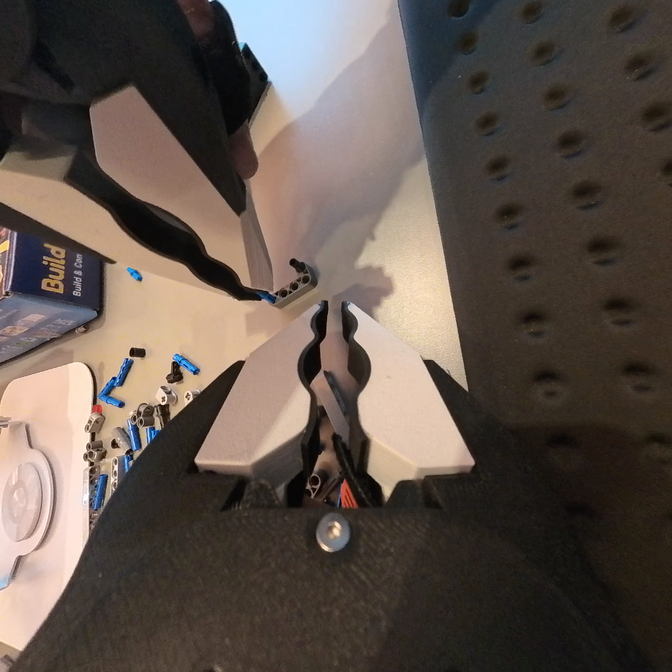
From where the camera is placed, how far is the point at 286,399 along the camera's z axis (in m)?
0.080

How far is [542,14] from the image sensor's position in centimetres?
11.6

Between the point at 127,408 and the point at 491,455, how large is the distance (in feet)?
0.837

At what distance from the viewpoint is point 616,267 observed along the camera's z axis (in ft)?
0.314

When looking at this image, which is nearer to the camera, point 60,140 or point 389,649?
point 389,649

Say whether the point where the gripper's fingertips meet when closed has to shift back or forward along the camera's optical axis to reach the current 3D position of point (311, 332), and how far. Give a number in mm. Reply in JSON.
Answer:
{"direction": "back", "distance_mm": 42}

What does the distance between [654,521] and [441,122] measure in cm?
16.9

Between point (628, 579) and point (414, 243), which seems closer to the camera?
point (628, 579)

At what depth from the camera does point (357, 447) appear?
7.4 cm

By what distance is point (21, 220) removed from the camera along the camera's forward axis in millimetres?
92

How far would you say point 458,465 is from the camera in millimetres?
64

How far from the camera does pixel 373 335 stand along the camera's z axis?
108 mm

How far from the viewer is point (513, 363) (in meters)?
0.106

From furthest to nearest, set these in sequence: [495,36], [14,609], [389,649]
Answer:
[14,609] → [495,36] → [389,649]

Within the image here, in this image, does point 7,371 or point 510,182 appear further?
point 7,371

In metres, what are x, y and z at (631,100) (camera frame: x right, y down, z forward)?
(0.105, -0.084, 0.100)

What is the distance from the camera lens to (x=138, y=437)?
0.689ft

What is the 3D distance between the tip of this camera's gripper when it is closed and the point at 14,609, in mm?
380

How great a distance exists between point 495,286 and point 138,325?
253 millimetres

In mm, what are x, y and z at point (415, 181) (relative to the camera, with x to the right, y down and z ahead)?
(43, -82, 150)

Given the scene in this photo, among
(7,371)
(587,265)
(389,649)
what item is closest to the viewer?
(389,649)

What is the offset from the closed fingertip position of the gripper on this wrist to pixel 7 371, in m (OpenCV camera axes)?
(-0.365, 0.055, 0.162)

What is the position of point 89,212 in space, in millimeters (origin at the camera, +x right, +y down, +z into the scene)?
(-80, -40, 91)

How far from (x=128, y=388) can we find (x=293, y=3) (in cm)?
31.6

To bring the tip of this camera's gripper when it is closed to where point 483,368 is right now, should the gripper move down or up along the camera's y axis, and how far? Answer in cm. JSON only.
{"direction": "down", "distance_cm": 2.9}

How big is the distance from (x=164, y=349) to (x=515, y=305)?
0.226m

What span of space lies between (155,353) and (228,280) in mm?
124
